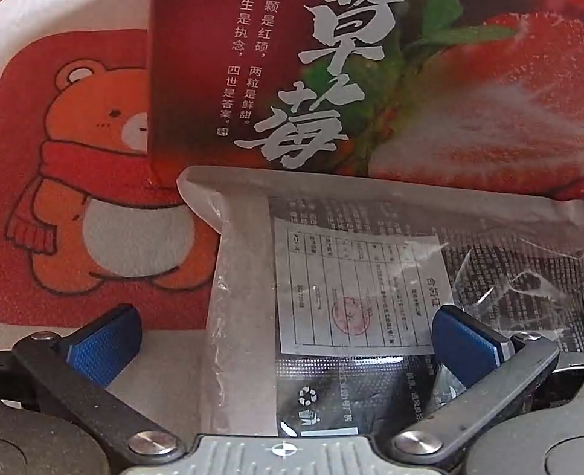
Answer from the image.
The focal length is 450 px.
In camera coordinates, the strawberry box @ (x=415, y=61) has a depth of 14.0 centimeters.
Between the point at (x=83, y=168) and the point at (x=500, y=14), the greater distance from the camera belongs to the point at (x=83, y=168).
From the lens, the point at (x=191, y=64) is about 13.3 centimeters away.
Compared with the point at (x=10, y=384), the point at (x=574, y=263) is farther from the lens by 12.6 centimeters.
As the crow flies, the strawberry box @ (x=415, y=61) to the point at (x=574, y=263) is 15.2 centimeters.
